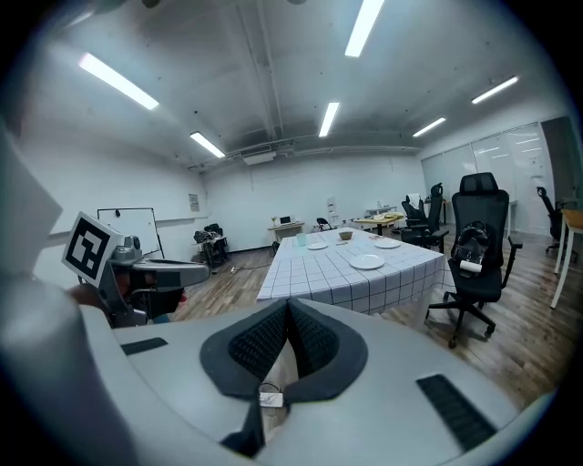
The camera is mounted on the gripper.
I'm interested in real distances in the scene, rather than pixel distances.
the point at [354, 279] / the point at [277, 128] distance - 4.34 m
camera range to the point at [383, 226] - 4.36 m
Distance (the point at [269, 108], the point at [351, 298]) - 3.60 m
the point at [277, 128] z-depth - 3.43 m
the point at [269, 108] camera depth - 2.43 m
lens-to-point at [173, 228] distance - 2.98 m
